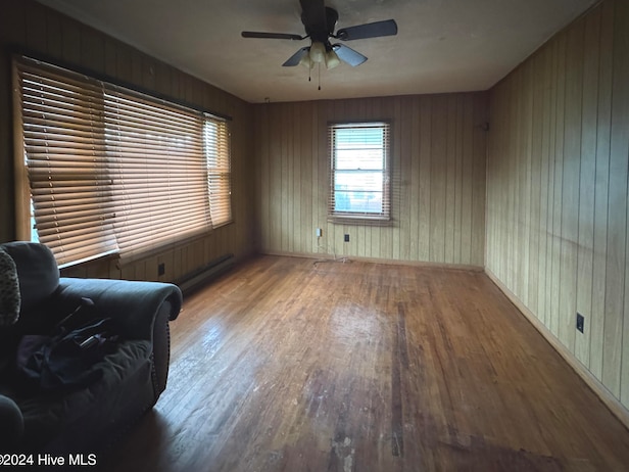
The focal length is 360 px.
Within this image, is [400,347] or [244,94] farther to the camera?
[244,94]

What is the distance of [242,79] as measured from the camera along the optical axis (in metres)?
4.27

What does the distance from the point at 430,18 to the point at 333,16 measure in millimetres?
723

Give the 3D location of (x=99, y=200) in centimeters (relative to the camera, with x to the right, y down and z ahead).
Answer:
(-170, -28, 289)

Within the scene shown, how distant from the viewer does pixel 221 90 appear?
4.70 m

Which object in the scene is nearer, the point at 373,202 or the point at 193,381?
the point at 193,381

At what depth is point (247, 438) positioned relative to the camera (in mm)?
1746

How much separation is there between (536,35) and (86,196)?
3.71m

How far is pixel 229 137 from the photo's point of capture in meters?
4.98

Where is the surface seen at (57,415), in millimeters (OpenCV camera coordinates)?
(-910, 635, 1298)

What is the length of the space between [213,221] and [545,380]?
379cm

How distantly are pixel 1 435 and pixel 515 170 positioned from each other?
4140mm

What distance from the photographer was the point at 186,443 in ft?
5.60

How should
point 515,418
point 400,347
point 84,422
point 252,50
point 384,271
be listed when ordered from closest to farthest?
point 84,422, point 515,418, point 400,347, point 252,50, point 384,271

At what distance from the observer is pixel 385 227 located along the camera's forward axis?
5.30 m

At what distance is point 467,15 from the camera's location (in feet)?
8.46

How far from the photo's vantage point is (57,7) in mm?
2469

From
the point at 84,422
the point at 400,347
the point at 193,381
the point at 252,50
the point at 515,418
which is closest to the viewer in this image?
the point at 84,422

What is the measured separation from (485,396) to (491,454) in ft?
1.56

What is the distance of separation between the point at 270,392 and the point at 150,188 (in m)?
2.30

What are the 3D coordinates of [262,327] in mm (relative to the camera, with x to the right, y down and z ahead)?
(-434, 771, 3069)

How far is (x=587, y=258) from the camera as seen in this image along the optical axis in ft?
7.47

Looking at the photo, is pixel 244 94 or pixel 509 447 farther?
pixel 244 94
